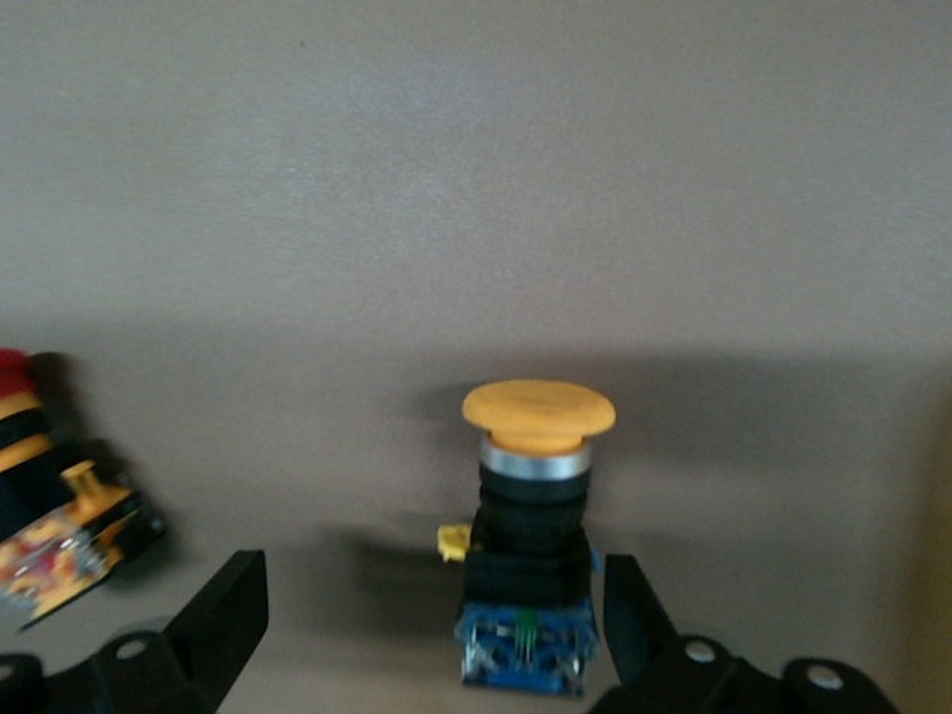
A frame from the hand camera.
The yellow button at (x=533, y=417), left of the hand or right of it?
right
